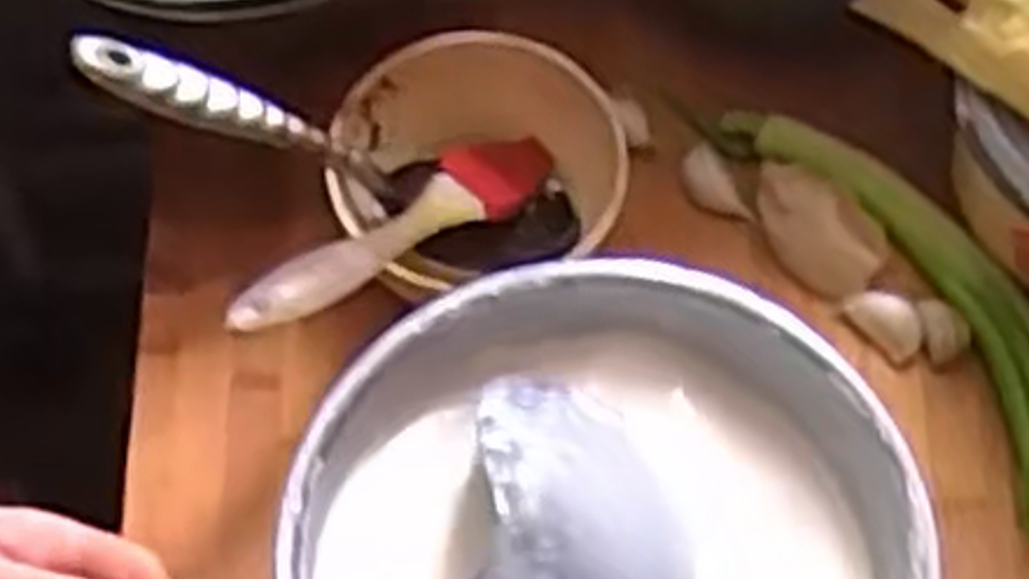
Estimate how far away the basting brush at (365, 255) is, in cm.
62.5
